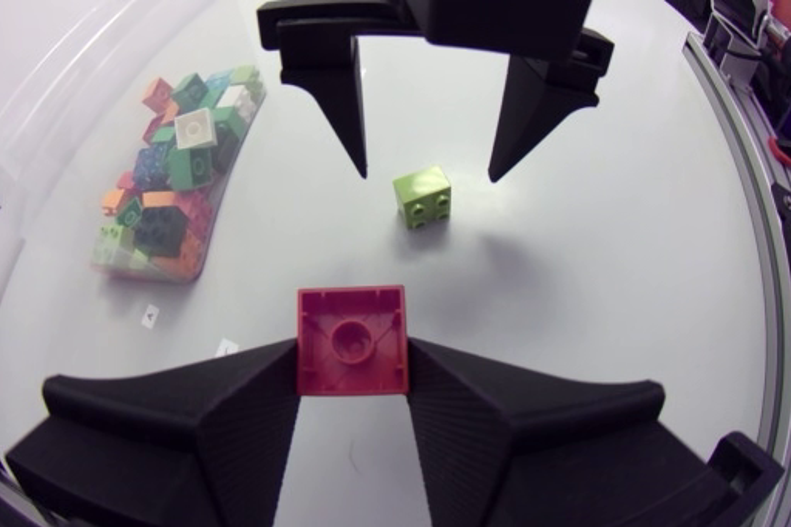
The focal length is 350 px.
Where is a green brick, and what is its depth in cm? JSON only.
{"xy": [425, 198], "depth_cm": 20.4}
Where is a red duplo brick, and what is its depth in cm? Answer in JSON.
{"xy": [354, 339], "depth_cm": 10.3}
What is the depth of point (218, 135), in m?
0.271
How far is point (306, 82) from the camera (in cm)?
13.4
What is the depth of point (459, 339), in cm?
19.1
